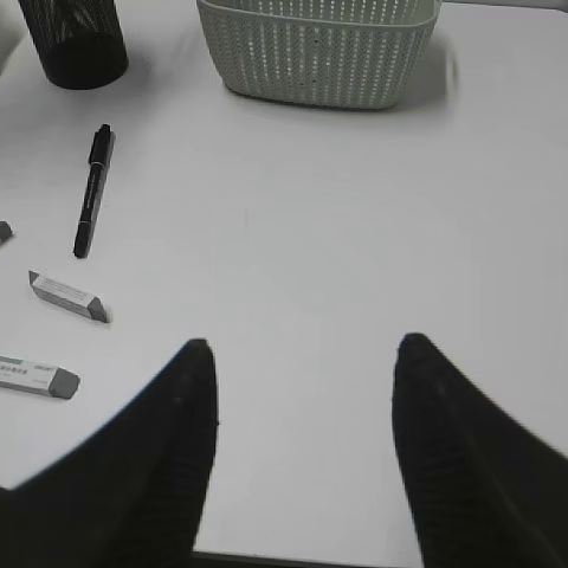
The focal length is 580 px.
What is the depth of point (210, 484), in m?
0.322
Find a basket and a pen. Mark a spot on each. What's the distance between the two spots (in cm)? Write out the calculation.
Basket: pixel (350, 53), depth ≈ 46.6 cm
Pen: pixel (103, 139), depth ≈ 47.7 cm
Difference across the image ≈ 21.2 cm
Depth difference = 47.7 − 46.6 = 1.1 cm
Straight-line distance = √(difference across the image² + depth difference²) = √(21.2² + 1.1²) = 21.2 cm
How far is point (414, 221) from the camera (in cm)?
44.2
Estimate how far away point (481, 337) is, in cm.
38.3
